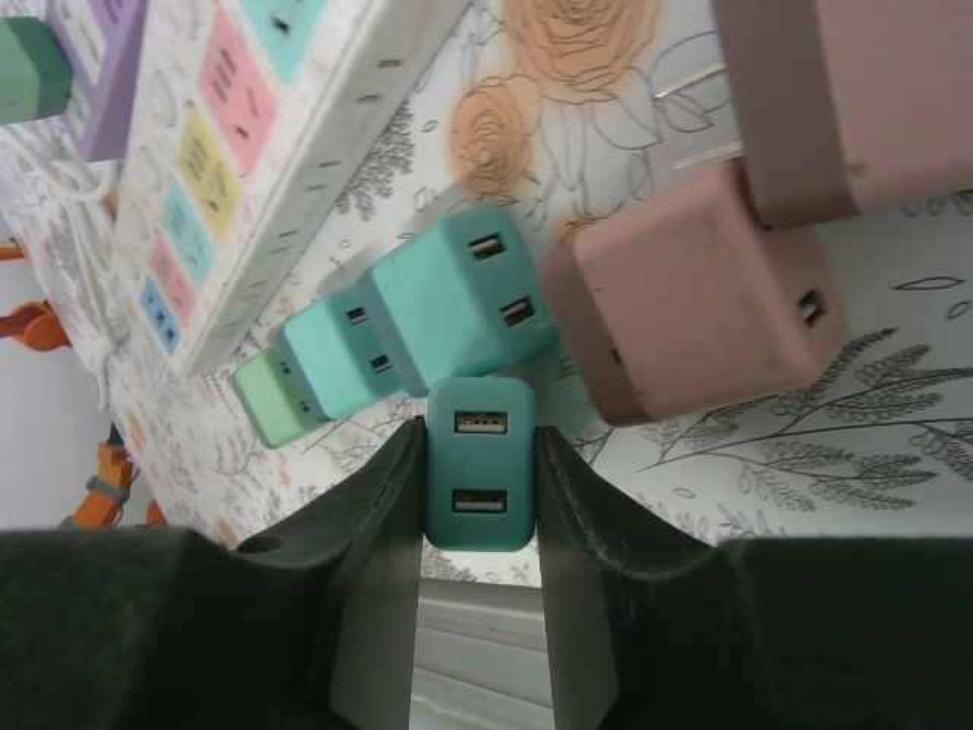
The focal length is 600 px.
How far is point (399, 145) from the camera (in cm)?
17.7
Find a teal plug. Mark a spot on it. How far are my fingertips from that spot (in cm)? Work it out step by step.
Where the fingertips would meet: at (482, 439), depth: about 14.9 cm
Teal plug: at (329, 342), depth: about 19.8 cm
Forward = object depth - fingertip depth = 19.8 - 14.9 = 4.9 cm
Right of the fingertips: about -5.1 cm
Down from the fingertips: about -2.6 cm
Straight-line distance = sqrt(forward^2 + right^2 + down^2) = sqrt(4.9^2 + (-5.1)^2 + (-2.6)^2) = 7.5 cm
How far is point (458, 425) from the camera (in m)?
0.139
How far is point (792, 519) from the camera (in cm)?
13.6
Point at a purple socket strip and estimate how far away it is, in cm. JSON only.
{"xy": [99, 31], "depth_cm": 21.8}
